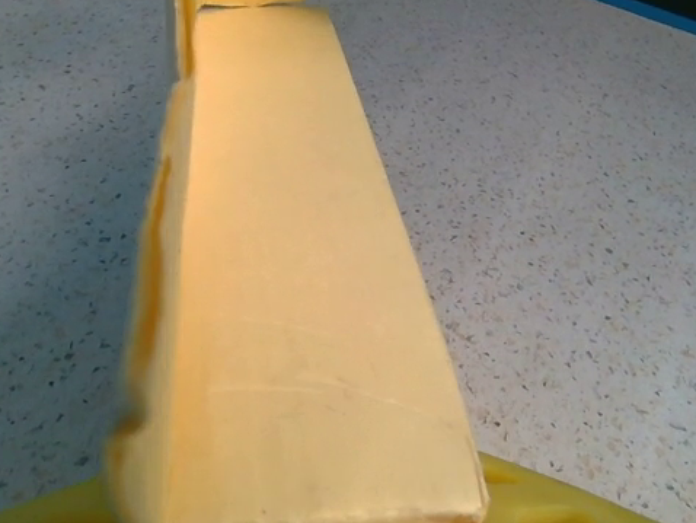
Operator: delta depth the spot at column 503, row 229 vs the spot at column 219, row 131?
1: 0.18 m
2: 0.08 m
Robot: 1
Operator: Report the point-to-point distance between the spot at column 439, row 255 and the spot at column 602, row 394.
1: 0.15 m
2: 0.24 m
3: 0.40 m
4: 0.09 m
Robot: 4
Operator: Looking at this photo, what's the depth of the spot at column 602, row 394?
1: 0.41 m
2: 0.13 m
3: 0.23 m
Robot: 3
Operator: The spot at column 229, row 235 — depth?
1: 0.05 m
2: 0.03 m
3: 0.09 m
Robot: 3
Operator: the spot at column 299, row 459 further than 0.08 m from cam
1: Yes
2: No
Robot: 2
